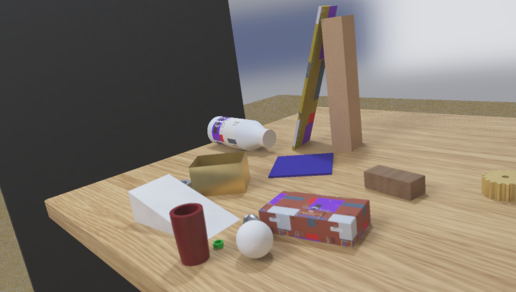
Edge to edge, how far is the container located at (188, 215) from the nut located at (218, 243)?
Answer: 0.7 centimetres.
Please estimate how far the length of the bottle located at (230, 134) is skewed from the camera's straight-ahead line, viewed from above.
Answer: 38°.
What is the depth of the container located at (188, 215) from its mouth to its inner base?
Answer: 4.8 centimetres.
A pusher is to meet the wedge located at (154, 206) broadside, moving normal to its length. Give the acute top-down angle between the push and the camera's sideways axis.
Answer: 48°.
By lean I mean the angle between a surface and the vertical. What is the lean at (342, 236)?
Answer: 0°.
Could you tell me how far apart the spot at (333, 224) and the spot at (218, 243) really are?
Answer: 11.5 centimetres.
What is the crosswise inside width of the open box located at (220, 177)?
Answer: 4.7 centimetres.
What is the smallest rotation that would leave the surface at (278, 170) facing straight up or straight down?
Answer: 0°.
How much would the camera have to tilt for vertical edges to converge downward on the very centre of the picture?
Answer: 74°.
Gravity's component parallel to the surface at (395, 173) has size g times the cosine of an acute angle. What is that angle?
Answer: 90°.
